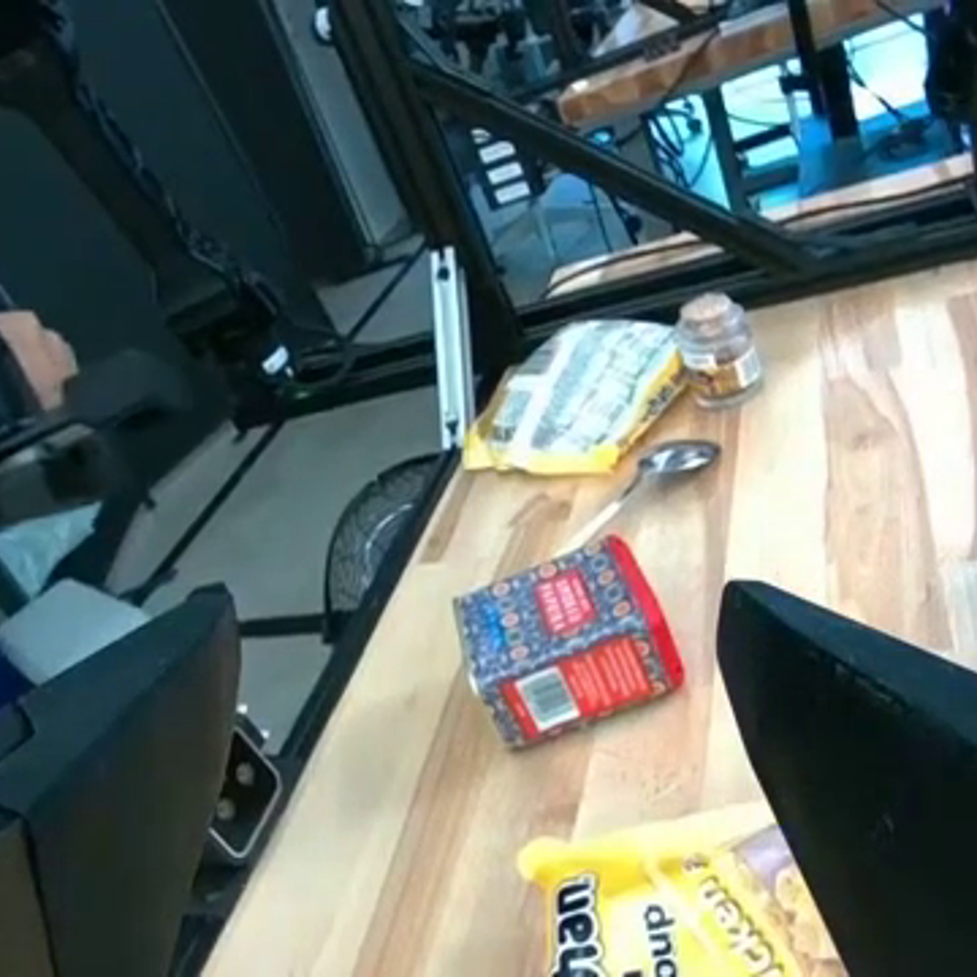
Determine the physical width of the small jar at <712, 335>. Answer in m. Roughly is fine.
0.04 m, roughly.
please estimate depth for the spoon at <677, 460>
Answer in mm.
Maybe 485 mm.
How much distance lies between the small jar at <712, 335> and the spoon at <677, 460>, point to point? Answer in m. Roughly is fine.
My estimate is 0.08 m.
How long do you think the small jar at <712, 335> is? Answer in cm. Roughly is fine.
7 cm or so.
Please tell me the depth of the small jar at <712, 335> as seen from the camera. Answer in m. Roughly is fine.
Its depth is about 0.51 m.
